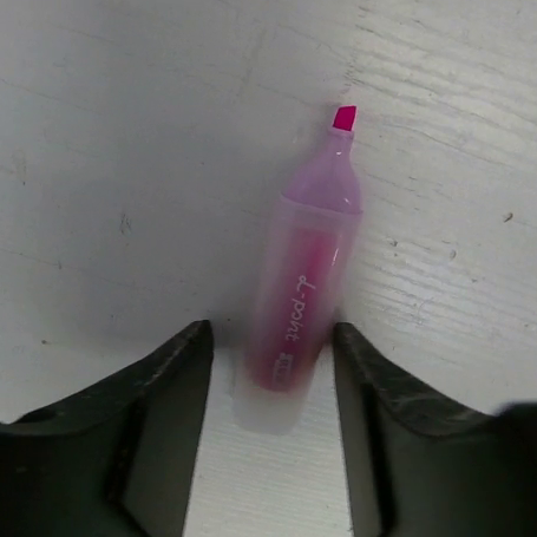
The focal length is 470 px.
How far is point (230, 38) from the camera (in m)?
0.116
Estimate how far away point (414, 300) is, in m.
0.147
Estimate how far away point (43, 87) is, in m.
0.120
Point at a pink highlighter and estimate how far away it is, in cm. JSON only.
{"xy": [319, 210], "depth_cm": 12.8}
